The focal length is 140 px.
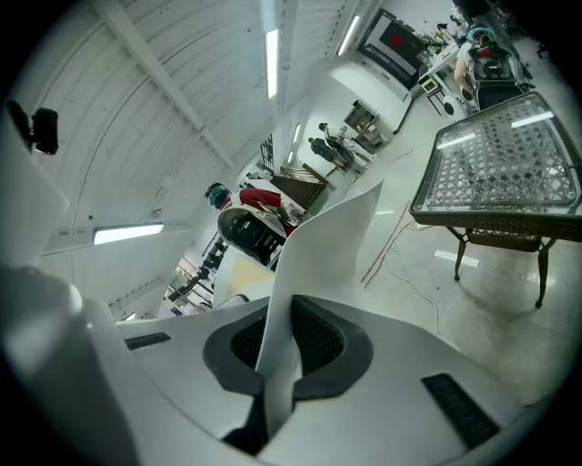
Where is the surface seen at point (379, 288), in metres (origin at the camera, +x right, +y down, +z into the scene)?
(0.810, 0.549, 1.094)

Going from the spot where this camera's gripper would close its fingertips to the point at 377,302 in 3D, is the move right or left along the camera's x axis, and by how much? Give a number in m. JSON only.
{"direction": "right", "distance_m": 0.754}

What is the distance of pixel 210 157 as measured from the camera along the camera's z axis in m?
2.462

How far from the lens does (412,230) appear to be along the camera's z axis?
1.117 meters

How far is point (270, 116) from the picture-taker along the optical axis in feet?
10.469

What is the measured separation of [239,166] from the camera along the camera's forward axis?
330.1 centimetres

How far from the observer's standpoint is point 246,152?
3282 millimetres

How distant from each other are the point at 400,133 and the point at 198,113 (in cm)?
436.5

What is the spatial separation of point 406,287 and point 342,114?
4.762 meters

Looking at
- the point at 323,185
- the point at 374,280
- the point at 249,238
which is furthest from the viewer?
the point at 323,185

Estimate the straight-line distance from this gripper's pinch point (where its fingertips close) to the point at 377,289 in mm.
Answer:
1373

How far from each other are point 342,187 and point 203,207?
407.3 centimetres

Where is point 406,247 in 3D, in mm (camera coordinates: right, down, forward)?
(1093, 175, 1086)

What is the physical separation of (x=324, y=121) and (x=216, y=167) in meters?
3.931

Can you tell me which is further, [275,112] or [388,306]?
[275,112]

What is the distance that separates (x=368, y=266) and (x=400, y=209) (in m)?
0.808

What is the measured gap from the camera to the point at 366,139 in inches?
133.61

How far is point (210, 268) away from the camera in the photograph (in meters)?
2.916

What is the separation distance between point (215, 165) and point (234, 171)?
55.9 centimetres

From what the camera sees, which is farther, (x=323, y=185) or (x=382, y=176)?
(x=323, y=185)

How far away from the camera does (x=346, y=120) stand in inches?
134.65

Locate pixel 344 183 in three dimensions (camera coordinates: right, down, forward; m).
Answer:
(1.542, -1.349, 3.839)

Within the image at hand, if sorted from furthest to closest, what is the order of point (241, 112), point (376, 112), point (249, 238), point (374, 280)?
point (376, 112) → point (241, 112) → point (374, 280) → point (249, 238)

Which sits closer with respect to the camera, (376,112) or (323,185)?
(376,112)

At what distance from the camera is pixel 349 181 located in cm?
379.0

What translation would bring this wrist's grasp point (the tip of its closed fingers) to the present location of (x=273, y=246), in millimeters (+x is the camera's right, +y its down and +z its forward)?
(-123, 66, 825)

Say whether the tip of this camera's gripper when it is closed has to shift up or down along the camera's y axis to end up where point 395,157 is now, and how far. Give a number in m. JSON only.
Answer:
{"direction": "up", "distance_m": 1.493}
